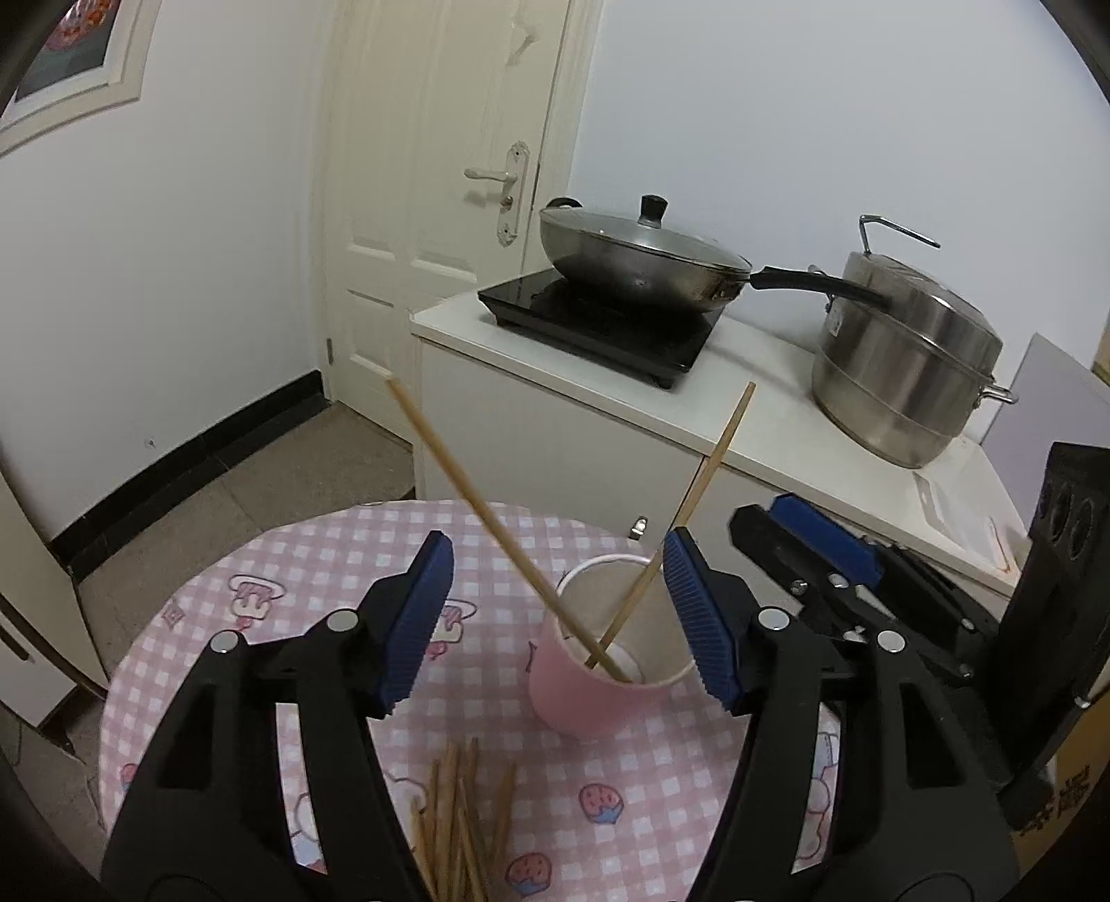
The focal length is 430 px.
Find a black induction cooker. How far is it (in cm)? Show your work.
Pixel: (649, 343)
Opposite edges: (480, 297), (700, 351)
Apparent size = sqrt((700 - 480)**2 + (351 - 297)**2) = 227 px
Physical size ~ 27.6 cm
Distance = focal length * physical size / apparent size = 430 * 27.6 / 227 = 52.3 cm
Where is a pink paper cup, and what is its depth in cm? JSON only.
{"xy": [580, 703], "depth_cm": 18.4}
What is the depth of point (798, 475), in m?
0.386
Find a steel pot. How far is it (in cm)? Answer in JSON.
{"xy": [900, 377], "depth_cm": 39.7}
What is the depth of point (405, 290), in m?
1.169
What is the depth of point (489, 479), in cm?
57.7
